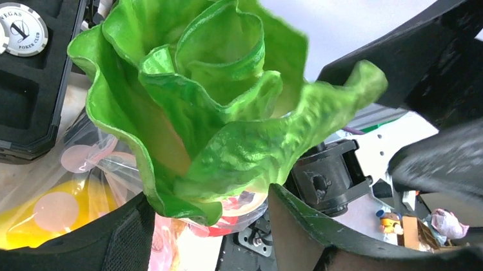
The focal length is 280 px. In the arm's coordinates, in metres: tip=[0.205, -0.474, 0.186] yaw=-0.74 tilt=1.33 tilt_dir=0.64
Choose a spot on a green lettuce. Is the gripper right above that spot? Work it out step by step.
Green lettuce: pixel (202, 96)
Going straight down, the gripper lands at: (214, 190)
Offset right in the picture ≈ -0.042 m
Offset up in the picture ≈ 0.017 m
Picture right, in the arm's axes = (cos(yaw), sin(yaw)) = (cos(-0.74), sin(-0.74)) = (0.738, -0.674)
Picture up, in the arm's axes = (-sin(yaw), cos(yaw)) = (0.674, 0.738)
Move = offset right · picture right + offset up · picture up = -0.042 · (0.738, -0.674) + 0.017 · (0.674, 0.738) = (-0.020, 0.041) m
Goal = tip + move = (0.205, -0.474) + (-0.020, 0.041) = (0.185, -0.433) m
Length of the move = √((-0.020)² + 0.041²) = 0.046 m
Lined up (within 0.02 m)? 0.046 ≥ 0.02, so no
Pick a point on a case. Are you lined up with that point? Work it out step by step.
Case: pixel (3, 128)
Going straight down, the gripper lands at: (214, 190)
Offset right in the picture ≈ -0.098 m
Offset up in the picture ≈ 0.051 m
Picture right, in the arm's axes = (cos(yaw), sin(yaw)) = (cos(-0.74), sin(-0.74)) = (0.738, -0.674)
Picture up, in the arm's axes = (-sin(yaw), cos(yaw)) = (0.674, 0.738)
Move = offset right · picture right + offset up · picture up = -0.098 · (0.738, -0.674) + 0.051 · (0.674, 0.738) = (-0.038, 0.104) m
Goal = tip + move = (0.205, -0.474) + (-0.038, 0.104) = (0.167, -0.370) m
Length of the move = √((-0.038)² + 0.104²) = 0.111 m
Lined up (within 0.02 m)? 0.111 ≥ 0.02, so no
